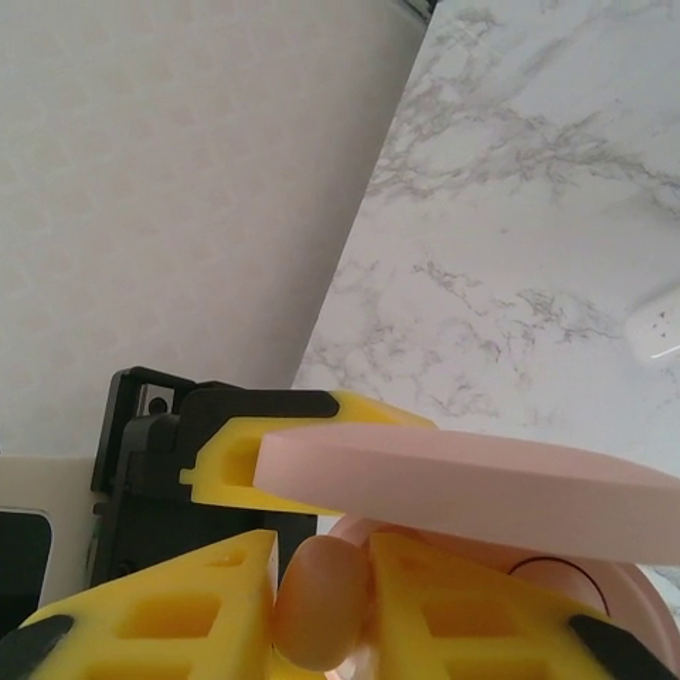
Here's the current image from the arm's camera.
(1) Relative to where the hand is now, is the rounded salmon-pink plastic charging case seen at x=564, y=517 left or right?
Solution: Right.
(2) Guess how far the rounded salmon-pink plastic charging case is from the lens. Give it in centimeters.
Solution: Roughly 5.5 cm from the viewpoint.
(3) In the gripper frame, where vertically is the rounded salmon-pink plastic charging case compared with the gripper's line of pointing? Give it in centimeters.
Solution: Around 3.3 cm up, I think.
